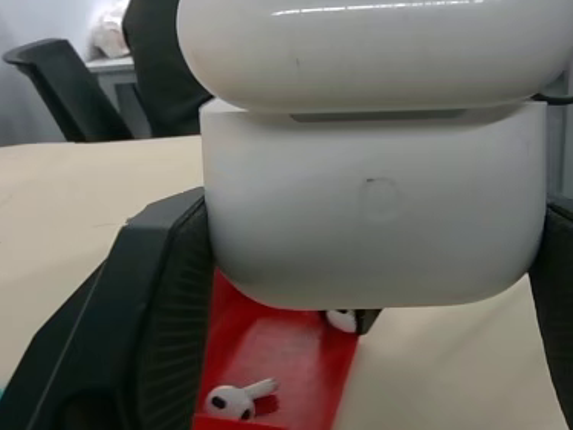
1. At what distance from the camera does the surface at (281, 342) appear? (in inches)
12.2
2. Can you measure the surface at (281, 342) to the surface at (263, 320)? (in inches)
0.9
3. depth from camera for the surface at (263, 320)
(in inches)
13.0
4. what is distance of the surface at (524, 28) to the camera
(in inches)
2.8
